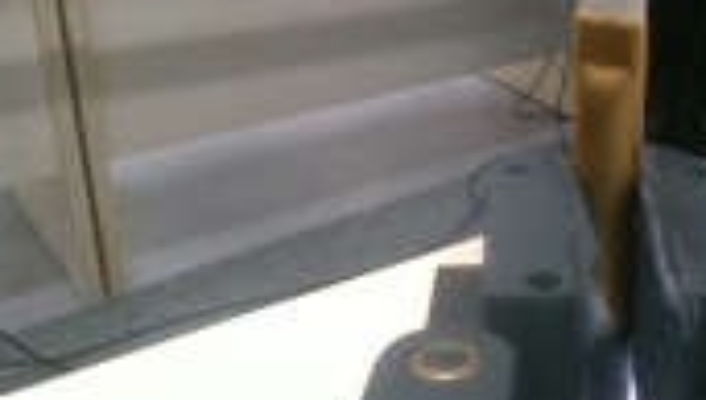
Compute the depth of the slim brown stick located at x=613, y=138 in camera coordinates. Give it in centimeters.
~9.6 cm.
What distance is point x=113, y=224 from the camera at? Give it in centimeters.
~157.9 cm.
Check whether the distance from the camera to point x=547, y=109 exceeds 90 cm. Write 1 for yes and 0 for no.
1
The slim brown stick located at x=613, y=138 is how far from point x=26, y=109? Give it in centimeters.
~140.3 cm.
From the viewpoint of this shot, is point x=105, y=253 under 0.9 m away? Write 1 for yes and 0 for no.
0
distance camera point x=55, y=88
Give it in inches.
~55.5 in.
